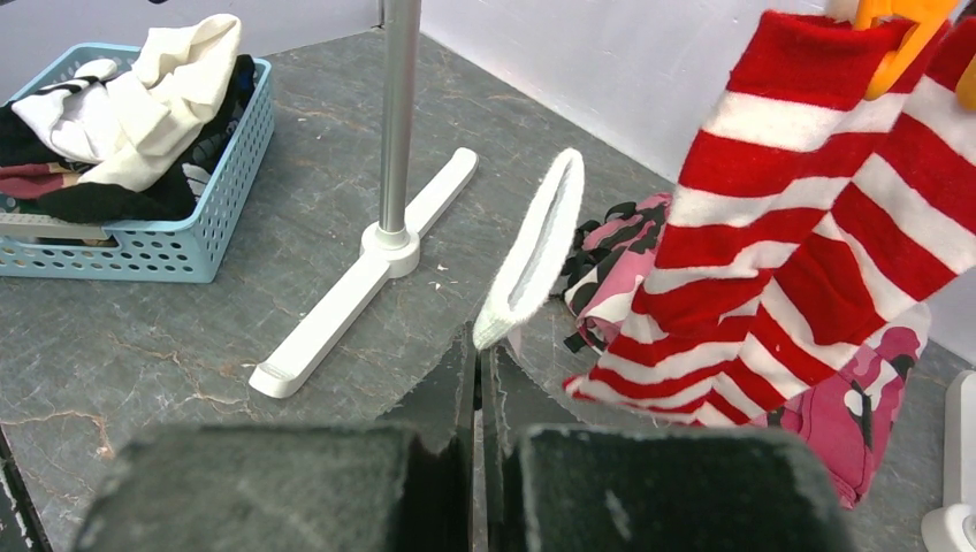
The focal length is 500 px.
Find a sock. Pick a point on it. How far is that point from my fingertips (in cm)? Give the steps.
Where the fingertips would meet: at (480, 333), depth ≈ 15.0 cm
Sock: at (530, 269), depth ≈ 12.8 cm
Forward = object depth - fingertip depth = 12.8 - 15.0 = -2.2 cm
Right of the fingertips ≈ 1.3 cm
Down from the fingertips ≈ -1.9 cm
Distance = √(forward² + right² + down²) = √((-2.2)² + 1.3² + (-1.9)²) = 3.2 cm
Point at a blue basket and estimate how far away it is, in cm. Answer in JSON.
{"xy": [167, 252], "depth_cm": 41.6}
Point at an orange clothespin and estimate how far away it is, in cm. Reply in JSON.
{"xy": [920, 35], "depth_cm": 13.1}
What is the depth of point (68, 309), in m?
0.419
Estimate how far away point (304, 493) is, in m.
0.031
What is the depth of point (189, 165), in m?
0.440
